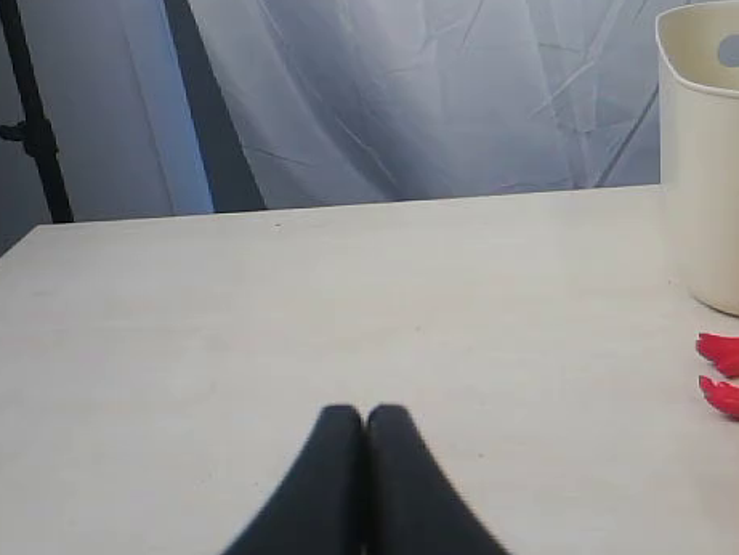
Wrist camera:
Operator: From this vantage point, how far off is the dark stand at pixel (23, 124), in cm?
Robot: 80.8 cm
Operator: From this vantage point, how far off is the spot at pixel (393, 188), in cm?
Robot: 93.8 cm
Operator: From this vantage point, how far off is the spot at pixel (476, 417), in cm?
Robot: 43.3 cm
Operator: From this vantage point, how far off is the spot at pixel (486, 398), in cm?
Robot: 44.7 cm
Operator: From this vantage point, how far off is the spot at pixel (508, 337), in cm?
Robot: 49.6 cm
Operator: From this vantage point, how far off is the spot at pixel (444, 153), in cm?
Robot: 87.4 cm
